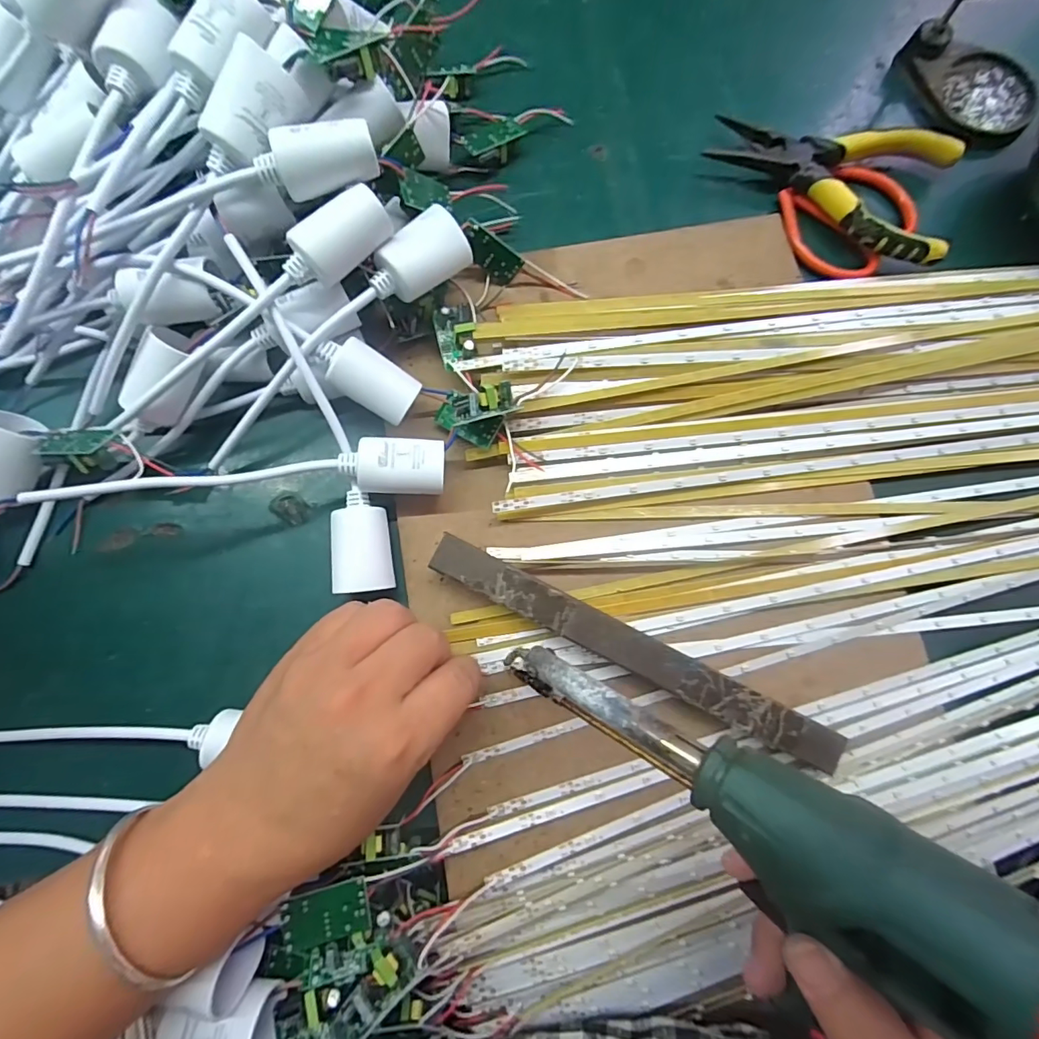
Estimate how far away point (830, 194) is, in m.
0.298
